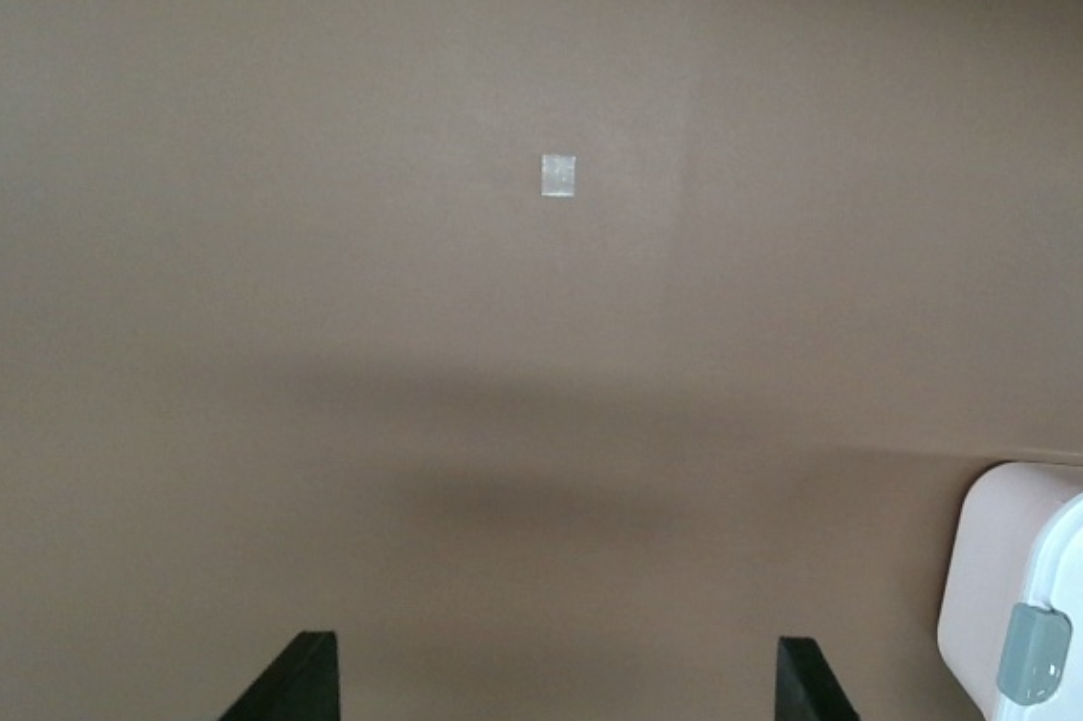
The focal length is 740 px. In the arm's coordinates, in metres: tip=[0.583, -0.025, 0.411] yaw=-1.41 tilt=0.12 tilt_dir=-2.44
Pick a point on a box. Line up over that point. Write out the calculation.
Box: pixel (1060, 612)
Spot straight below the gripper: (558, 349)
Error right in the image ≈ 0.319 m
Error up in the image ≈ -0.157 m
Image right, in the arm's axes = (cos(yaw), sin(yaw)) = (cos(-1.41), sin(-1.41)) = (0.160, -0.987)
Image up, in the arm's axes = (-sin(yaw), cos(yaw)) = (0.987, 0.160)
Move = error right · image right + error up · image up = 0.319 · (0.160, -0.987) + (-0.157) · (0.987, 0.160) = (-0.104, -0.340) m
New position = tip + move = (0.583, -0.025) + (-0.104, -0.340) = (0.479, -0.365) m
Distance to move = √((-0.104)² + (-0.340)²) = 0.356 m
Lined up before moving (within 0.02 m)? 0.356 ≥ 0.02, so no
